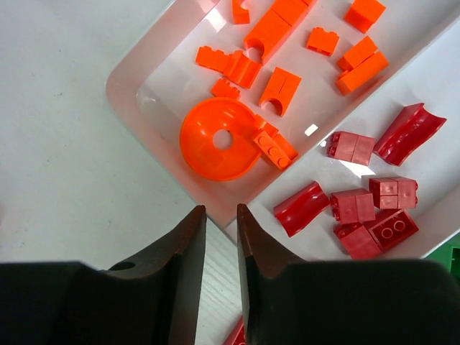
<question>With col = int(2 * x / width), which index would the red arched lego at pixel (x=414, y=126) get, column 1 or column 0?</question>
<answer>Column 1</answer>
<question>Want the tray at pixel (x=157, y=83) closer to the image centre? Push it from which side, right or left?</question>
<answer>Left</answer>
